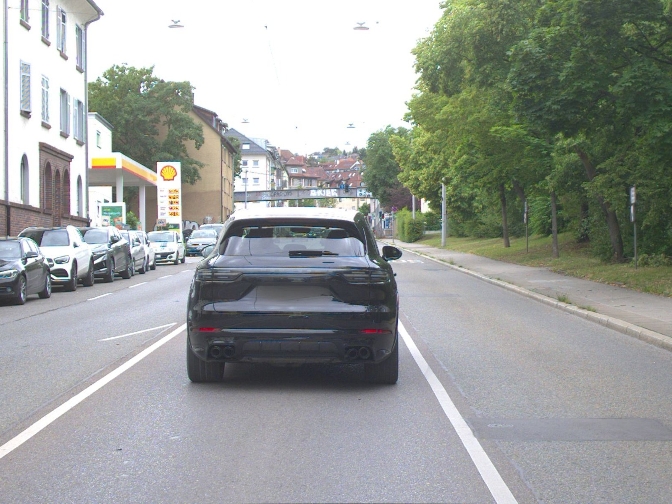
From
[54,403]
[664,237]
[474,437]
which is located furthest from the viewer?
[664,237]

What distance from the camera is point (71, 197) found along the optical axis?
55526 mm

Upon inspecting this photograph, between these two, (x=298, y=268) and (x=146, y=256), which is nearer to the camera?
(x=298, y=268)

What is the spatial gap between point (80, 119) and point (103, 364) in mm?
43321

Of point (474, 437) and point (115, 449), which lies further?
point (474, 437)

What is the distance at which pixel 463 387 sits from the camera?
44.4ft

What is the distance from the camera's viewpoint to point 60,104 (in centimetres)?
5387

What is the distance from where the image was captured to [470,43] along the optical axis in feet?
132

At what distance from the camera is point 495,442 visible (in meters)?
10.2

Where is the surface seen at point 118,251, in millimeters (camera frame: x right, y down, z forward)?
(-6156, -15, 40709)

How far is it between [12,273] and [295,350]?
18.1m

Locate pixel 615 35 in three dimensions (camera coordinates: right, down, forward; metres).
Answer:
(5.37, -4.13, 27.64)

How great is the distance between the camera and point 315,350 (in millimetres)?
12364

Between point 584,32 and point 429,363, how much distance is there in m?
15.0

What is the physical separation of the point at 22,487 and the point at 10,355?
347 inches

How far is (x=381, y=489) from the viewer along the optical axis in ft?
27.2

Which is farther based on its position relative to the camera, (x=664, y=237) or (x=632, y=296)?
(x=664, y=237)

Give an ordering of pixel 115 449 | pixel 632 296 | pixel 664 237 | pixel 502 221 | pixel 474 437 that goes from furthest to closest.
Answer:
pixel 502 221, pixel 664 237, pixel 632 296, pixel 474 437, pixel 115 449

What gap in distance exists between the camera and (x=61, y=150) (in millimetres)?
53332

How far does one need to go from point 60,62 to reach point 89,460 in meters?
45.9

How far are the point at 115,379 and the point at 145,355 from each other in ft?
8.06

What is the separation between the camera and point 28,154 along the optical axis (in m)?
48.3

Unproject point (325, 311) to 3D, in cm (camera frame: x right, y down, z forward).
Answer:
(-9, 50, 1229)
